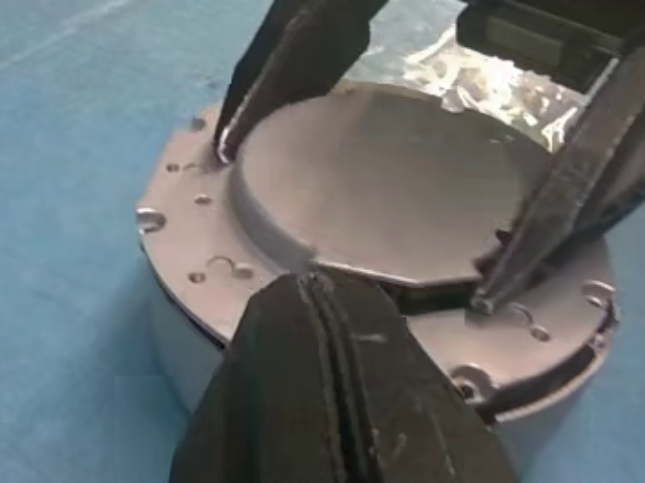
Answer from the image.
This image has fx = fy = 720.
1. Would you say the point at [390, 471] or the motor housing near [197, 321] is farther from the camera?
the motor housing near [197, 321]
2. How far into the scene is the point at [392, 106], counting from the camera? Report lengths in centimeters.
The point at [392, 106] sits about 15.1 cm away.
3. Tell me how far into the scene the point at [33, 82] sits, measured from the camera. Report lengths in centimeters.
Close to 22.4 cm.
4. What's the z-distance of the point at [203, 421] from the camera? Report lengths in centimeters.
It's about 7.2 cm away.
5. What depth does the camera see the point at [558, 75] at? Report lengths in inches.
It's roughly 6.6 in from the lens.
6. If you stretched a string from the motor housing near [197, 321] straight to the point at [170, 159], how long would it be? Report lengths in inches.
Around 1.6 in, point to point.
